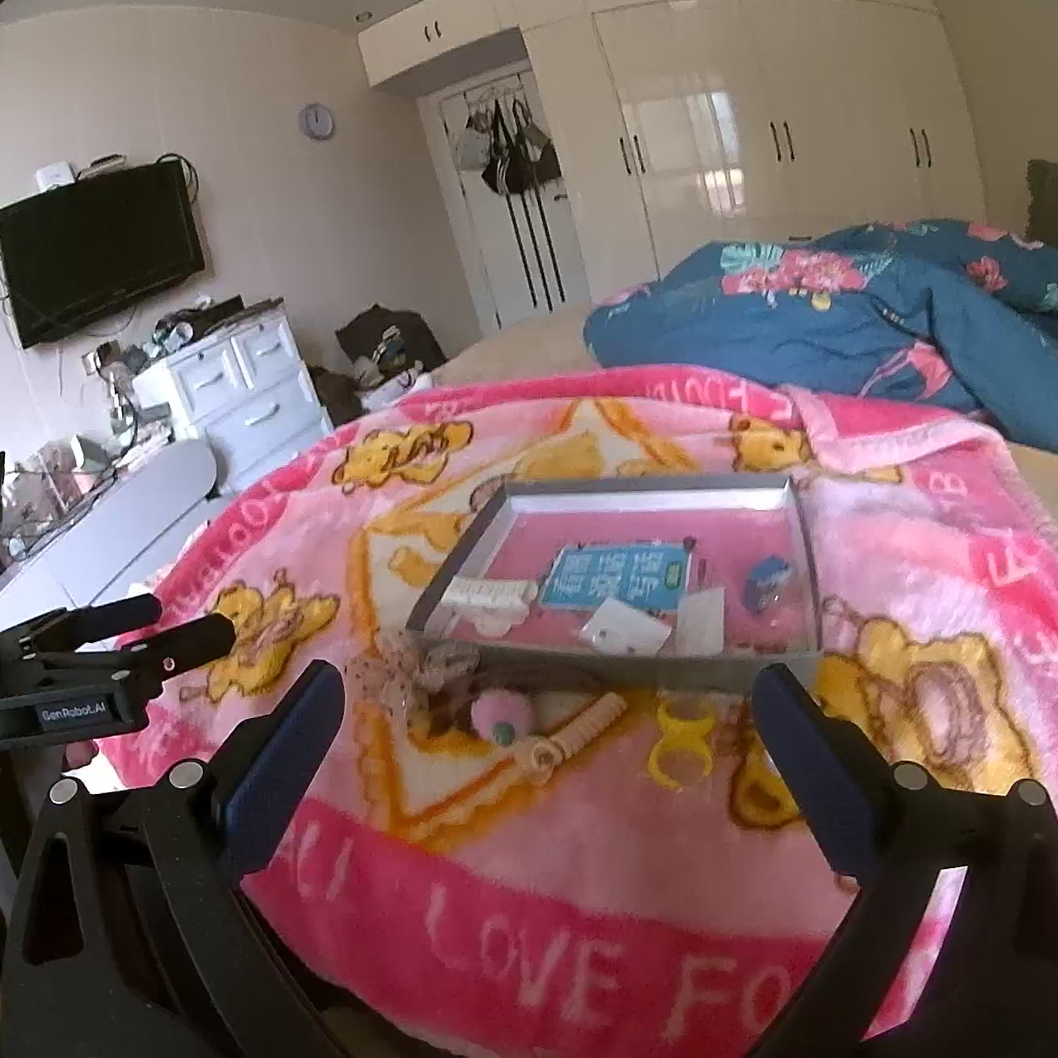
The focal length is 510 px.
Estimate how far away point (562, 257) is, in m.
3.065
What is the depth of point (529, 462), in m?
0.657
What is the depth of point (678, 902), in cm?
19.7
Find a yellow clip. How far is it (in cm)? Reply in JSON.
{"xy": [682, 735], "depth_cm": 27.4}
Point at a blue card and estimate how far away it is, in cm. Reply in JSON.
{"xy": [645, 575], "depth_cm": 42.2}
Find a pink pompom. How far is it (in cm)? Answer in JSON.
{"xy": [503, 716], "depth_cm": 29.6}
